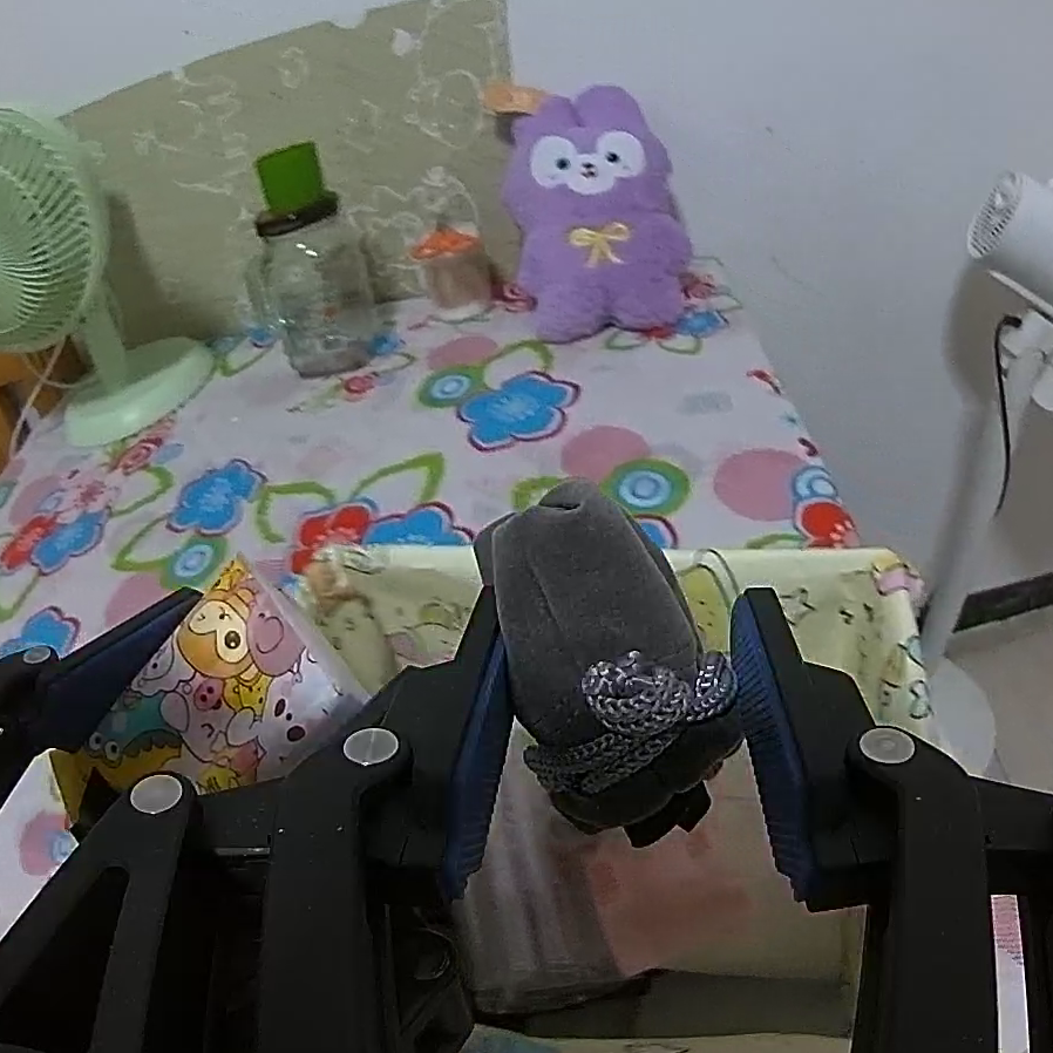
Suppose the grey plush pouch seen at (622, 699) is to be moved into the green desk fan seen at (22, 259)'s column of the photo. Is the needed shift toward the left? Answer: Yes.
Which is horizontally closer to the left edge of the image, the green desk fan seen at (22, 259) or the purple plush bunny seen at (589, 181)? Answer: The green desk fan.
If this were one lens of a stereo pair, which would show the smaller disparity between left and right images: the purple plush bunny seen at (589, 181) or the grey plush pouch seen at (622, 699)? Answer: The purple plush bunny.
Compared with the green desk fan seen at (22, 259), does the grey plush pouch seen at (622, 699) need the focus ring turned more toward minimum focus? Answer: Yes.
